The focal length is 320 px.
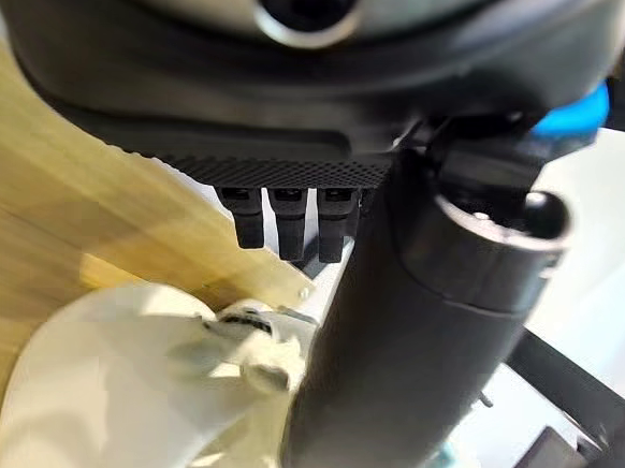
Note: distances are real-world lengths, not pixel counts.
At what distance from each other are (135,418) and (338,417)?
101mm

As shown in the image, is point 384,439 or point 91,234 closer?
point 384,439

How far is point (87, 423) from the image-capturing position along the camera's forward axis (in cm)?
12.9

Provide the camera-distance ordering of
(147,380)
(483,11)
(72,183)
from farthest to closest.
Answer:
(72,183)
(147,380)
(483,11)

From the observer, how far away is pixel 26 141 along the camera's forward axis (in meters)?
0.18

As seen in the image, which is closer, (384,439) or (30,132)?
(384,439)

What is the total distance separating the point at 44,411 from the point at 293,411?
0.12 metres

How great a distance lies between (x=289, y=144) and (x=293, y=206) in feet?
0.27

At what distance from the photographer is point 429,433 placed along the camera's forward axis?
0.243 feet

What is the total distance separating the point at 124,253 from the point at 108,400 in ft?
0.40

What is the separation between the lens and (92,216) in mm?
215

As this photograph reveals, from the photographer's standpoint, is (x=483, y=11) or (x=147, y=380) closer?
(x=483, y=11)

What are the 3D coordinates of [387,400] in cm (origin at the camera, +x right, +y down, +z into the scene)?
(1.7, 3.7, 7.0)

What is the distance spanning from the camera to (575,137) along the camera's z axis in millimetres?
49

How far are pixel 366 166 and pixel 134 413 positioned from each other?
138 mm

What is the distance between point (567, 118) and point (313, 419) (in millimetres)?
84

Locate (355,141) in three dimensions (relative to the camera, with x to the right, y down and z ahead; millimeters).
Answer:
(7, -15, 54)

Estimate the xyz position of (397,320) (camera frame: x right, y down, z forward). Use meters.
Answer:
(0.016, 0.016, 0.060)

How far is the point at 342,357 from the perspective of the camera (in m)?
0.07

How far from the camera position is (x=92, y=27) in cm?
4.4

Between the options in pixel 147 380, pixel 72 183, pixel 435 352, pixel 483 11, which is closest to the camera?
pixel 483 11

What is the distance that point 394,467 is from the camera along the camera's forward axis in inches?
3.28

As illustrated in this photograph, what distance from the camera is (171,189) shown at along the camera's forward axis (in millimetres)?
237
